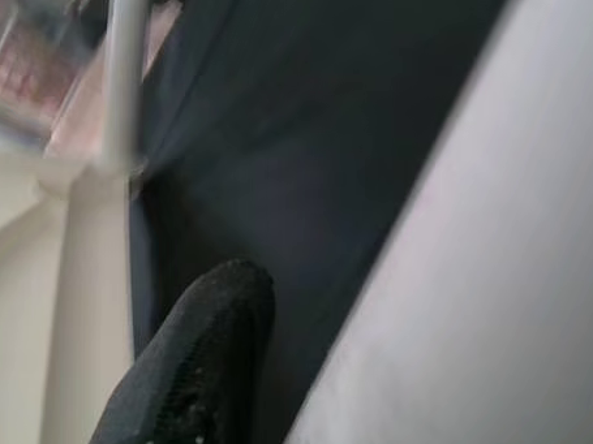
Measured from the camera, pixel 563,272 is nine centimetres away.
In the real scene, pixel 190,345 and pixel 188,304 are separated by one centimetre, point to point.
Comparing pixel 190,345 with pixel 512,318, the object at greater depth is pixel 512,318.
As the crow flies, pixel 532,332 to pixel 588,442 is two centimetres.
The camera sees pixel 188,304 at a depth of eight centimetres.
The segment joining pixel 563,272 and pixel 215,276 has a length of six centimetres.
